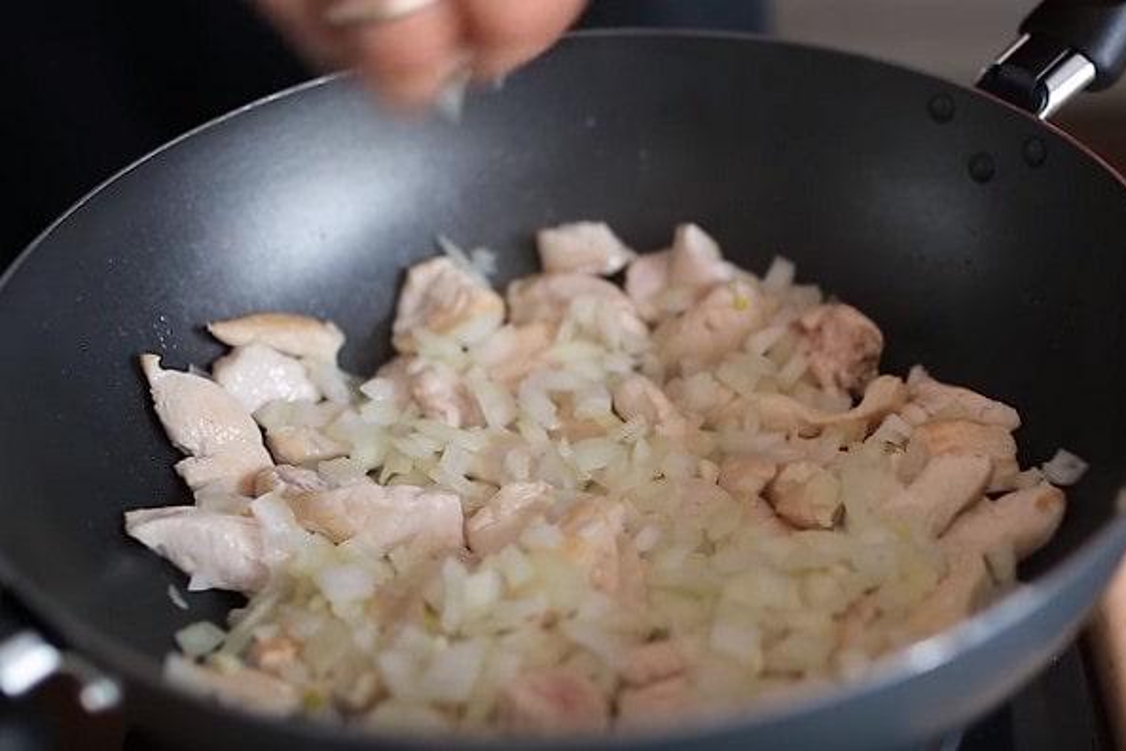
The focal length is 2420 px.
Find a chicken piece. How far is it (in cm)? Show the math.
Position in the image: (383, 516)
Edge pixels: (290, 507), (463, 524)
Apparent span = √((463 - 290)² + (524 - 507)²) = 174 px
True span ≈ 4.2 cm
Distance from the camera = focal length × true span / apparent span = 2420 × 4.2 / 174 = 58.4 cm
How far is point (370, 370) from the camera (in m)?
0.664
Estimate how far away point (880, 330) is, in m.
0.654
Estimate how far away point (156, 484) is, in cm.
60.7
